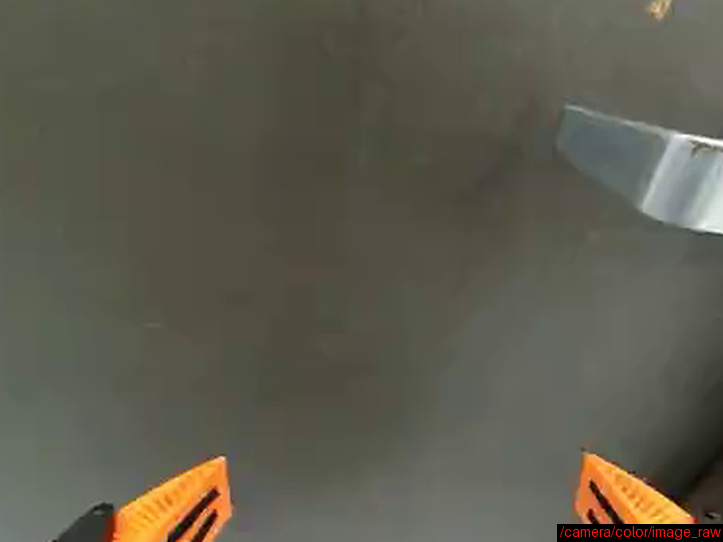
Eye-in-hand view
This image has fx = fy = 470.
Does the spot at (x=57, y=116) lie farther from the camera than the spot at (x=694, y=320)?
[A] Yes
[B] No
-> [B] No
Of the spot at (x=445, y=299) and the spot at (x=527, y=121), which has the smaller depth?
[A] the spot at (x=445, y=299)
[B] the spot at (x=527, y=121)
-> [B] the spot at (x=527, y=121)
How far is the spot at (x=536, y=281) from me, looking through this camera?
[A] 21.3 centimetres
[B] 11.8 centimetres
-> [A] 21.3 centimetres
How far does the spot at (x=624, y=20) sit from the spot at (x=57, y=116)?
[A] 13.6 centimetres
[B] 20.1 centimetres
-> [B] 20.1 centimetres
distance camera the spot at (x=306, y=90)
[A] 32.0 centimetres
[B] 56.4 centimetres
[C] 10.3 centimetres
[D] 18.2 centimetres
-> [D] 18.2 centimetres
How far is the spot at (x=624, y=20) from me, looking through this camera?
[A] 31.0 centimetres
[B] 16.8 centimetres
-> [B] 16.8 centimetres
